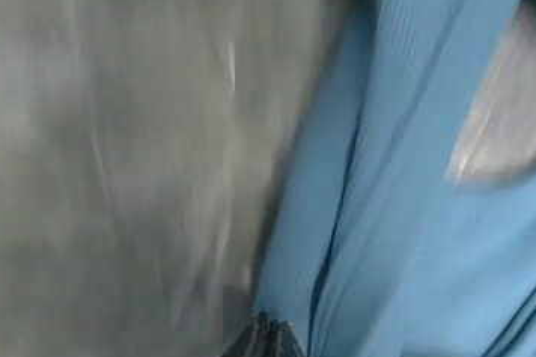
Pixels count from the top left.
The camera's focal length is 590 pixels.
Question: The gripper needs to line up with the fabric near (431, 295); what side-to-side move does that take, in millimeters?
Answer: Right: 54 millimeters

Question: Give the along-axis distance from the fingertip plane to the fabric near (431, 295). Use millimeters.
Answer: 42 millimeters

